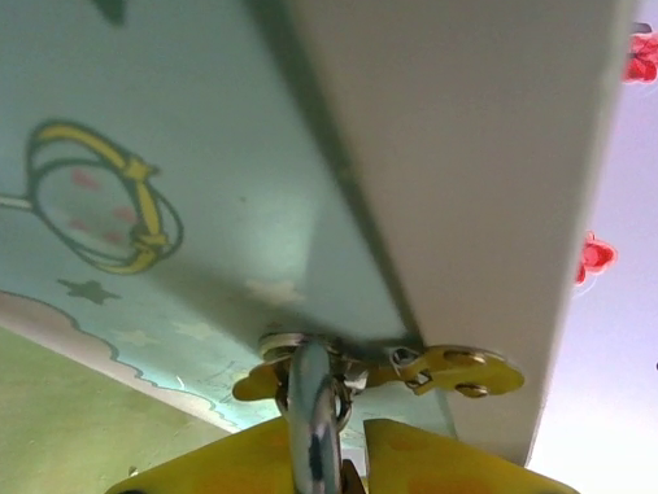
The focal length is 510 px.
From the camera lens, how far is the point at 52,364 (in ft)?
0.32

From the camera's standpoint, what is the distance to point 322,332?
0.261ft

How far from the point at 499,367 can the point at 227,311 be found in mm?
42

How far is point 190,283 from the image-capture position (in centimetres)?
7.5

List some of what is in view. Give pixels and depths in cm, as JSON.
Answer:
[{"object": "silver shackle", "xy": [312, 425], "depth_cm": 6.6}]

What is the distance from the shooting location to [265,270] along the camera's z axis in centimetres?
6.9

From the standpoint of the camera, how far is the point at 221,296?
0.08 metres

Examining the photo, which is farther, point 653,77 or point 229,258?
point 653,77

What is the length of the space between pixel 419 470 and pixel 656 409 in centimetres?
63.9

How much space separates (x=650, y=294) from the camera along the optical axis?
59.8 centimetres

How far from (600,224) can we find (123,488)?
67.6 cm

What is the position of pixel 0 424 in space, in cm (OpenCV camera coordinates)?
(-5.7, 3.1, 8.9)

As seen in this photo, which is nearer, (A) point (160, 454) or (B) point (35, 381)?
(B) point (35, 381)

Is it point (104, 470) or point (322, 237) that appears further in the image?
point (104, 470)

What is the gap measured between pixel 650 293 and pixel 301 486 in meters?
0.66

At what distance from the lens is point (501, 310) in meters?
0.07

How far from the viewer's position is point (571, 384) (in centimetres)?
60.6

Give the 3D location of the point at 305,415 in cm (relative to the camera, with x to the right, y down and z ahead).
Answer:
(-0.3, 2.2, 6.7)
